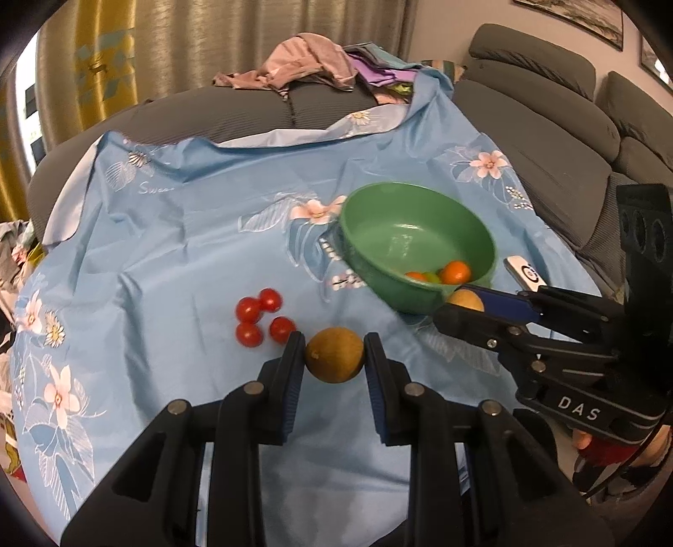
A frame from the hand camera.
Operator: For an arm entering from the right edge of the camera's view, which of the round yellow-brown fruit near <335, 352> or the orange fruit near <457, 272> is first in line?
A. the round yellow-brown fruit B. the orange fruit
Robot: B.
Operator: The arm nudges the orange fruit near <457, 272> directly toward the round yellow-brown fruit near <335, 352>. In which image direction does the orange fruit near <457, 272> move, left or right?
A. left B. right
Robot: A.
